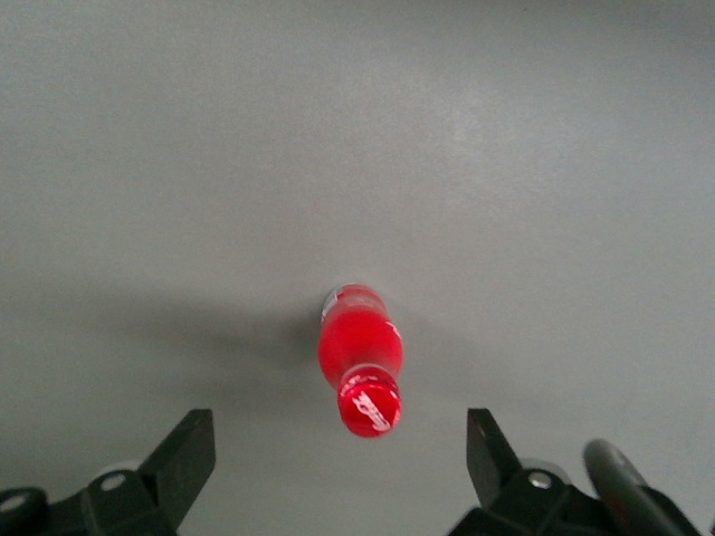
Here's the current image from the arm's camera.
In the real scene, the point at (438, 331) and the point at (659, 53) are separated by 0.288 meters, point to point.
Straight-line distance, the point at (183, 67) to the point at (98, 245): 0.149 meters.
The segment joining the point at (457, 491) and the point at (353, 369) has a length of 0.281 meters.
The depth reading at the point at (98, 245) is 0.328 meters.
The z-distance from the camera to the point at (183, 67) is 0.315 meters.
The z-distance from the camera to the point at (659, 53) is 0.344 meters.
